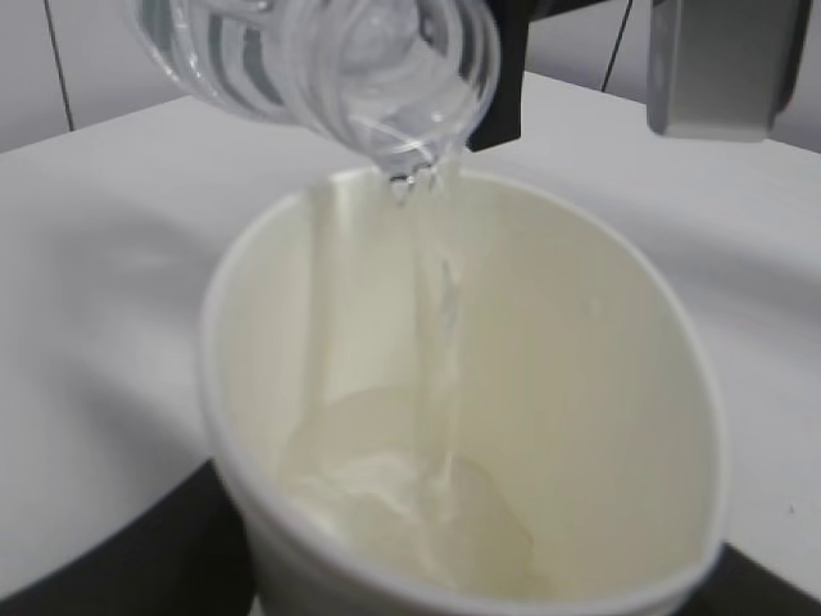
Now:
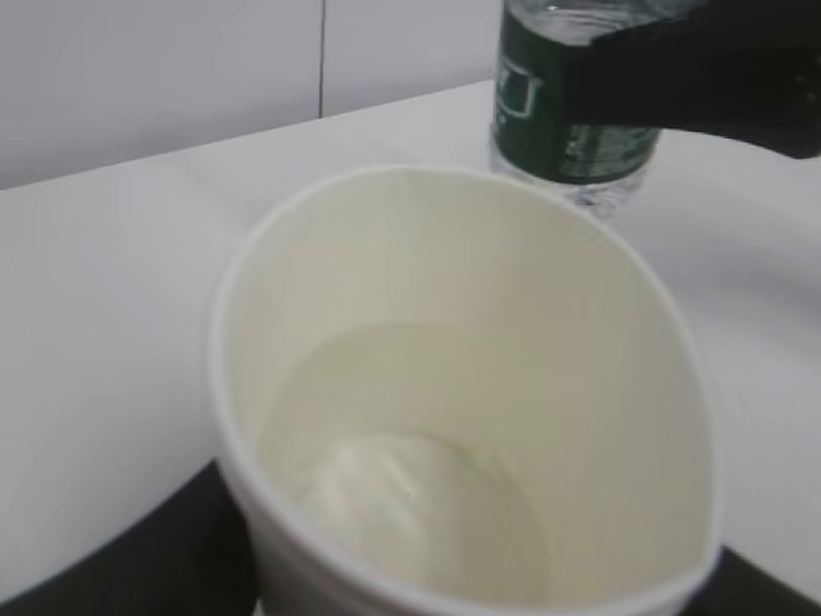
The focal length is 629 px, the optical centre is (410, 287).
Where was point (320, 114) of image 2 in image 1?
[71, 127]
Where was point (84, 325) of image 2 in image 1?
out of view
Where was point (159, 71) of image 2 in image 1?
out of view
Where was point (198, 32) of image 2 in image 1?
out of view
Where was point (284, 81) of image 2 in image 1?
[11, 96]
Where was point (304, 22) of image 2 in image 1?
[21, 28]
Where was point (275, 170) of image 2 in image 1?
[1, 197]
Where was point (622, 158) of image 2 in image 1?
moved
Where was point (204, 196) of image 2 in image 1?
out of view
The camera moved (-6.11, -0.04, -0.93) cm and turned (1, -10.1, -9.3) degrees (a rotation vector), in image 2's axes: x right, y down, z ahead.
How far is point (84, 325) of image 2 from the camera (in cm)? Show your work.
Match in image 1: out of view, so can't triangulate
Estimated depth ≈ 24.4 cm
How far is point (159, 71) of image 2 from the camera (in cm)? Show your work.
Match in image 1: out of view, so can't triangulate
Estimated depth ≈ 35.6 cm
